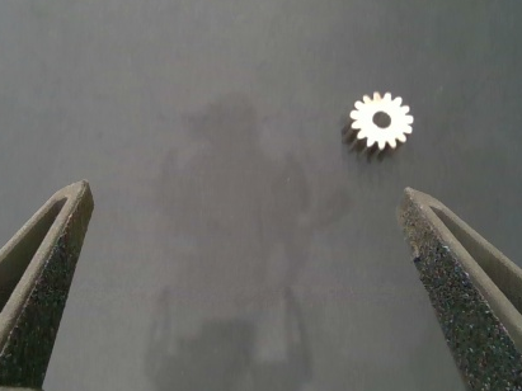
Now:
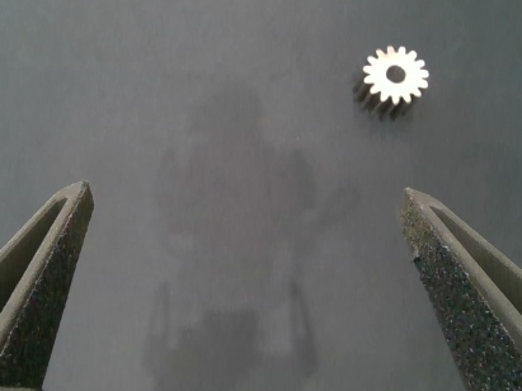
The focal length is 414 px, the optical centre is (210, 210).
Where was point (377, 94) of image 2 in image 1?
[364, 139]
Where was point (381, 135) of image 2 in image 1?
[369, 176]
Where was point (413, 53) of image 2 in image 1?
[398, 100]
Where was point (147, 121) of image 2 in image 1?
[144, 162]
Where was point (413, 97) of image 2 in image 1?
[398, 142]
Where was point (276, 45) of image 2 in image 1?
[267, 88]
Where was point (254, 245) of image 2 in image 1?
[247, 284]
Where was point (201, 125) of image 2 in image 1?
[195, 165]
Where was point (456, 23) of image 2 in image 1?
[439, 67]
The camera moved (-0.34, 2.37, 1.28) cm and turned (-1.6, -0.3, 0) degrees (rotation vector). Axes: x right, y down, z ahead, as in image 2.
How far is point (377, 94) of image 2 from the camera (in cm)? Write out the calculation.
Match in image 1: (364, 139)
Lens distortion: small
With the camera's turn undone = (364, 139) rotated by (1.6, 0.3, 0) degrees = (367, 127)
Disparity in y = 127 - 94 = 33 px
Pixels from centre = 127 - 210 = -83 px
Depth = (focal length * move down - pixels from centre * move ahead) / disparity = (414 * 2.37 - (-83) * 1.28) / 33 = (981.18 - (-106.24)) / 33 = 1087.42 / 33 = 33.0 cm
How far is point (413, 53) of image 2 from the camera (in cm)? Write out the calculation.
Match in image 1: (398, 100)
Lens distortion: small
With the camera's turn undone = (398, 100) rotated by (1.6, 0.3, 0) degrees = (402, 87)
Disparity in y = 87 - 53 = 34 px
Pixels from centre = 87 - 210 = -123 px
Depth = (focal length * move down - pixels from centre * move ahead) / disparity = (414 * 2.37 - (-123) * 1.28) / 34 = (981.18 - (-157.44)) / 34 = 1138.62 / 34 = 33.5 cm
